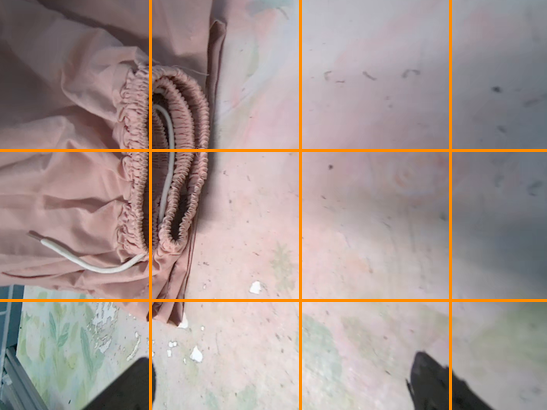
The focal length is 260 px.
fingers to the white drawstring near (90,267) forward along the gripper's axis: 11.7 centimeters
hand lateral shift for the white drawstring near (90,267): Left 15.5 centimeters
